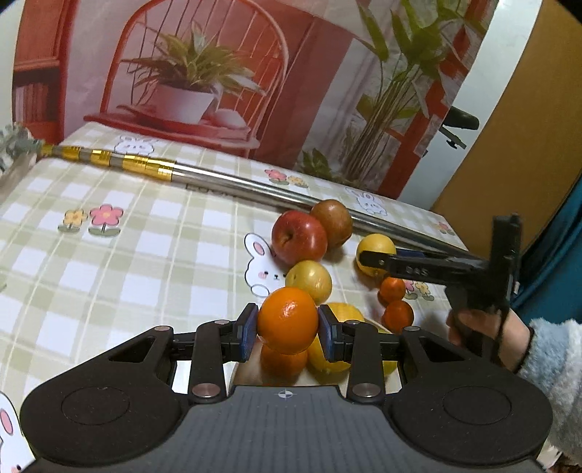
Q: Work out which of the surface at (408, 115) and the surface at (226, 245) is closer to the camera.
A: surface at (226, 245)
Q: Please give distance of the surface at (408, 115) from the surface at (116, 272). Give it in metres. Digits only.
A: 0.783
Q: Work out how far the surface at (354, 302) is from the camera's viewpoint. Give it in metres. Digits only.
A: 0.316
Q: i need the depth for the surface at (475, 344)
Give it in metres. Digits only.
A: 0.230
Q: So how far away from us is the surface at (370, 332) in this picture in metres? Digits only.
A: 0.096
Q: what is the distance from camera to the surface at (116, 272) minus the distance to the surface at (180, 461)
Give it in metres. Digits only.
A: 0.187
